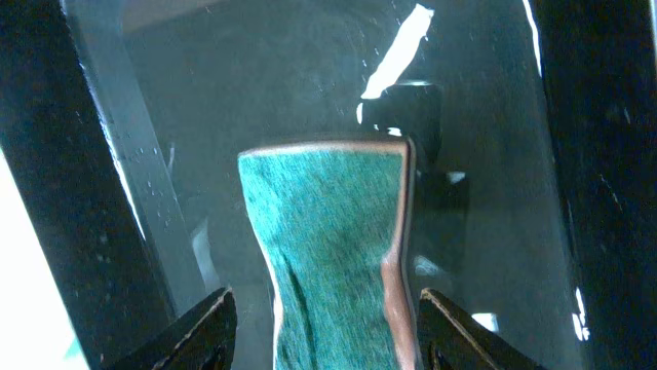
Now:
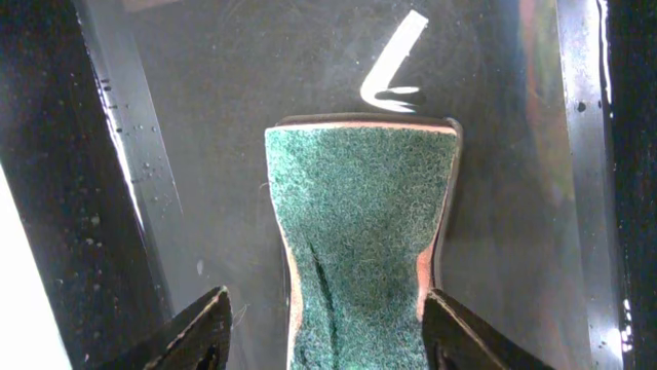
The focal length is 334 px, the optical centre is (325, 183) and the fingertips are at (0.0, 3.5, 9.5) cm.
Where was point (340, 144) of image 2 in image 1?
[301, 167]
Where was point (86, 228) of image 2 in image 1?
[96, 247]
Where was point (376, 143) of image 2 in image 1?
[331, 166]
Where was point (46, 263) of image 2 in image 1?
[63, 279]
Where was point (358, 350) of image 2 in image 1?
[329, 348]
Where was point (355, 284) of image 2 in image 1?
[321, 289]
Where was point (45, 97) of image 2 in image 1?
[55, 135]
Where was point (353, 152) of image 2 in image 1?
[312, 174]
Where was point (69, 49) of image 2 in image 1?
[73, 90]
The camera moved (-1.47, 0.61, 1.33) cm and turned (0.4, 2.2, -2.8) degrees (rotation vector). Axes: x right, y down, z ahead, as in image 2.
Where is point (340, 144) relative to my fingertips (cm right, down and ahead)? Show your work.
Match in image 1: (301, 167)
Lens distortion: small
Corrected for the turn = (301, 167) rotated by (-0.4, -2.2, 2.8) degrees = (289, 168)
Shift in x = 289 - 340 = -51 px
Pixels from centre = 289 - 325 = -36 px
Depth = (focal length * move right - pixels from centre * move ahead) / shift = (334 * (-1.47) - (-36) * 1.33) / (-51) = (-490.98 - (-47.88)) / (-51) = -443.1 / (-51) = 8.7 cm
Right of the camera = (x - centre x) * depth / focal length = (340 - 325) * 8.7 / 334 = 0.4 cm
Down from the camera = (y - centre y) * depth / focal length = (144 - 183) * 8.7 / 334 = -1.0 cm
From the fingertips = (right, down, depth) - fingertips = (0.4, -1.0, 8.7) - (0.0, 3.5, 9.5) = (0.4, -4.5, -0.8) cm
Would the fingertips close on that exact spot? no
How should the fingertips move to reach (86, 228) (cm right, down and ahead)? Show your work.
Match in image 1: (96, 247)
Lens distortion: small
Corrected for the turn = (96, 247) rotated by (-0.4, -2.2, 2.8) degrees = (73, 239)
Shift in x = 73 - 86 = -13 px
Pixels from centre = 73 - 325 = -252 px
Depth = (focal length * move right - pixels from centre * move ahead) / shift = (334 * (-1.47) - (-252) * 1.33) / (-13) = (-490.98 - (-335.16)) / (-13) = -155.82 / (-13) = 12.0 cm
Right of the camera = (x - centre x) * depth / focal length = (86 - 325) * 12.0 / 334 = -8.6 cm
Down from the camera = (y - centre y) * depth / focal length = (228 - 183) * 12.0 / 334 = 1.6 cm
From the fingertips = (right, down, depth) - fingertips = (-8.6, 1.6, 12.0) - (0.0, 3.5, 9.5) = (-8.6, -1.9, 2.5) cm
Would the fingertips close on that exact spot? no
